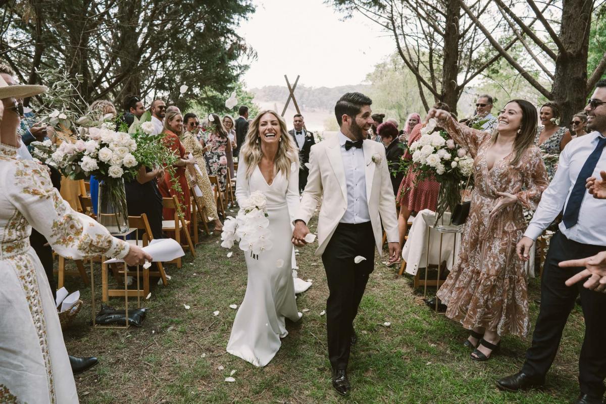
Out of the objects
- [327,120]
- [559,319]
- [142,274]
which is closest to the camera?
[559,319]

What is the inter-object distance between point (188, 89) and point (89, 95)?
3876 millimetres

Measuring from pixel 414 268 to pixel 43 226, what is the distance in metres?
4.41

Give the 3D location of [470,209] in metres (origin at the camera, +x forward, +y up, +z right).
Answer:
(3.90, -0.08, 1.74)

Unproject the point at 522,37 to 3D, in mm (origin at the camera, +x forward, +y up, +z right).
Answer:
(6219, 2727, 3648)

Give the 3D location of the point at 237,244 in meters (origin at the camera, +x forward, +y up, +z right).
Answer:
(7.58, -0.86, -1.32)

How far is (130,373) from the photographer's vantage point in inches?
137

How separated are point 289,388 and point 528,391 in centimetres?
205

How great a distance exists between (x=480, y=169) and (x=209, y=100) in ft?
46.6

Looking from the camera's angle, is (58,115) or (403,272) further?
(403,272)

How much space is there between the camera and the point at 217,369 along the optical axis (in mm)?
3545

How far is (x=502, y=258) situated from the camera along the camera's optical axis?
3.59m

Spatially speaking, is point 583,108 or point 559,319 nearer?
point 559,319

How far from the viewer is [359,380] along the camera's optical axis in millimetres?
3412

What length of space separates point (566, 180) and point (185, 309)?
4.32 metres

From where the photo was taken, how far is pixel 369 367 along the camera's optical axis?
142 inches

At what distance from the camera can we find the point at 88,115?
3.82 meters

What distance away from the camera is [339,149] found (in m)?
3.40

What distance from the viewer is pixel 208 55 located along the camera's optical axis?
44.0 ft

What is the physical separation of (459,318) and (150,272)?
4.24m

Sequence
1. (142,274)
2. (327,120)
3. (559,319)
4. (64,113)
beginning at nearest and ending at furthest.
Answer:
1. (559,319)
2. (64,113)
3. (142,274)
4. (327,120)

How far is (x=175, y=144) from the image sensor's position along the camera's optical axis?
6.36 metres

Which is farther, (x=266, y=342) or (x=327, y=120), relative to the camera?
(x=327, y=120)
